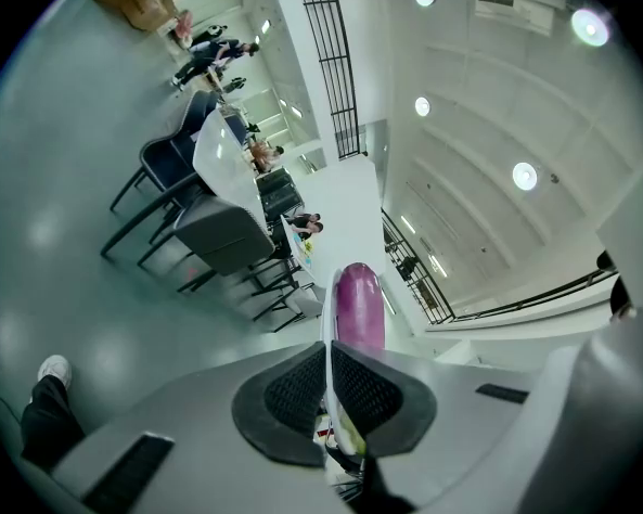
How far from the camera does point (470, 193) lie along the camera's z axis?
13.719ft

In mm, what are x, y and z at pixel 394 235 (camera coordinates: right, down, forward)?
(2707, -805, 5795)

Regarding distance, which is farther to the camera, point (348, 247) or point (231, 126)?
point (348, 247)

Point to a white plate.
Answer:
(328,312)

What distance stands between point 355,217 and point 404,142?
430.1 centimetres

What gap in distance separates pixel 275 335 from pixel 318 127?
17.471ft

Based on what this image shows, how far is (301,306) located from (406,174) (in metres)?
7.67

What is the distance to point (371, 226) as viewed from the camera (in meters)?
3.98

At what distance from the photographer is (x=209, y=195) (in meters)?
0.60

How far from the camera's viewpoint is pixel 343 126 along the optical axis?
4.41 metres

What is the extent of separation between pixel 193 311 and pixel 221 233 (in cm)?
80.0

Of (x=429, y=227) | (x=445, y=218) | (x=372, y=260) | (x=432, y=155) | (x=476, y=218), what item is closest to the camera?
(x=372, y=260)

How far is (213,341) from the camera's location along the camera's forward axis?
1.06 meters

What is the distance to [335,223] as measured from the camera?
412.8 cm

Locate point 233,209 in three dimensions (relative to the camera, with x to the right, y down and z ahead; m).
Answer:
(-0.351, -0.190, 0.603)

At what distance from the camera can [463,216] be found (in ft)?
15.57

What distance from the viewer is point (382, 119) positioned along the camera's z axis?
4.51 meters

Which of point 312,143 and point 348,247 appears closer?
point 348,247
